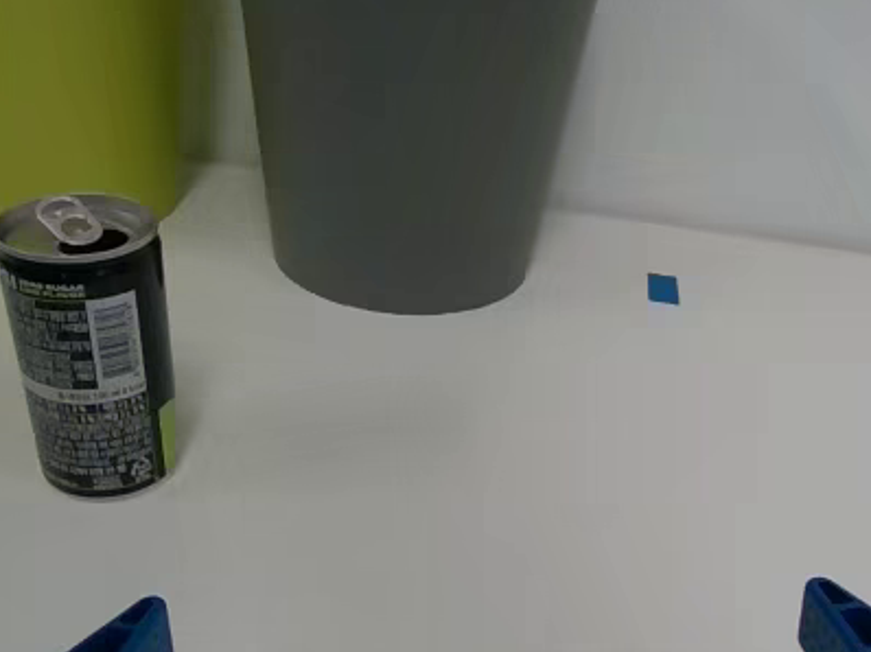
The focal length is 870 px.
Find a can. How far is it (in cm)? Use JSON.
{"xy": [86, 298], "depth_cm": 27.6}
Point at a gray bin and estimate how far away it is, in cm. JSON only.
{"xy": [414, 60], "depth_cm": 38.5}
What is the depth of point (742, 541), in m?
0.346
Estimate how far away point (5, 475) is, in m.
0.329
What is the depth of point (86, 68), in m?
0.440
